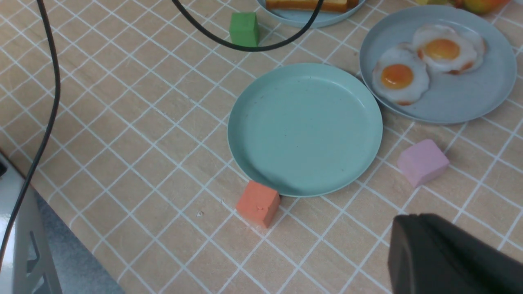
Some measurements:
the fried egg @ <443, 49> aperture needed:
87mm
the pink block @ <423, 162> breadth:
45mm
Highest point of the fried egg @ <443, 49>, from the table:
26mm
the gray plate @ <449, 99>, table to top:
18mm
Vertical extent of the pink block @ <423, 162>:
34mm
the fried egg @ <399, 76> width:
71mm
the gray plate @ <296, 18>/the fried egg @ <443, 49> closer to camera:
The fried egg
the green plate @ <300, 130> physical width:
187mm
